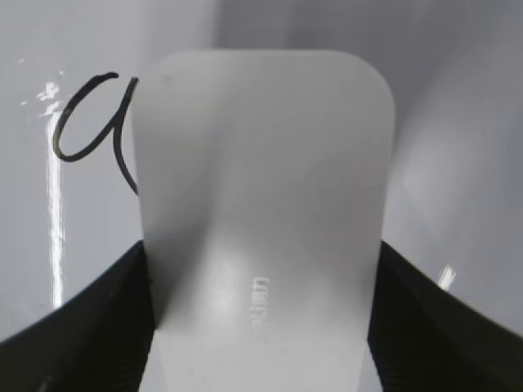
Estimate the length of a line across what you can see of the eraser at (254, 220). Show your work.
Physical span ≈ 6.3 cm
Edge pixels: (142, 220), (382, 220)
Span in the image = 382 − 142 = 240 px
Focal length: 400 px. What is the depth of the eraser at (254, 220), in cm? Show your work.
Depth = focal length × physical span ÷ span in the image = 400 × 6.3 ÷ 240 = 10.5 cm
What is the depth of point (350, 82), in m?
0.094
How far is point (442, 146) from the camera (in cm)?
15.9
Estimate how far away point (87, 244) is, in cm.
20.2
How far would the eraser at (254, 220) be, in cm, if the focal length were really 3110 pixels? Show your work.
Depth = focal length × physical span ÷ span in the image = 3110 × 6.3 ÷ 240 = 81.6 cm
